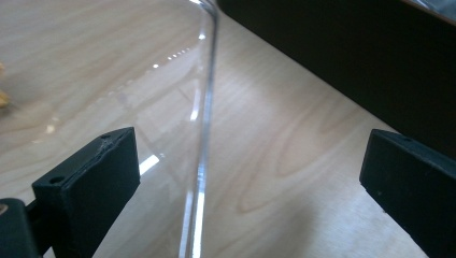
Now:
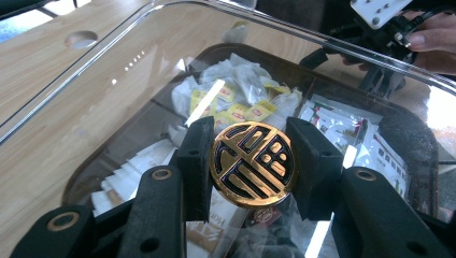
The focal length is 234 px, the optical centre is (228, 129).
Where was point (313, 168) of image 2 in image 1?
on the gripper
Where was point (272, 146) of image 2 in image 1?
moved
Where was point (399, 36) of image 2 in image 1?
moved
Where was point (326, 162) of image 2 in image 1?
moved
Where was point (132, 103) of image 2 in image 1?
out of view
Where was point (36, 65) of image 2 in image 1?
out of view
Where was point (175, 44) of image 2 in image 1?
out of view
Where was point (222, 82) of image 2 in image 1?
out of view
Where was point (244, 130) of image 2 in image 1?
moved
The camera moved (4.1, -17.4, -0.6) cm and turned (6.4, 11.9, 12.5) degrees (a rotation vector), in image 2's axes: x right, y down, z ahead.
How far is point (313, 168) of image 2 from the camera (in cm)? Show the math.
Same point in image 1: it moves with the camera, so can't triangulate
Depth ≈ 7.5 cm
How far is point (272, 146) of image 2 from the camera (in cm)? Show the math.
Same point in image 1: it moved, so can't triangulate
Depth ≈ 9.7 cm
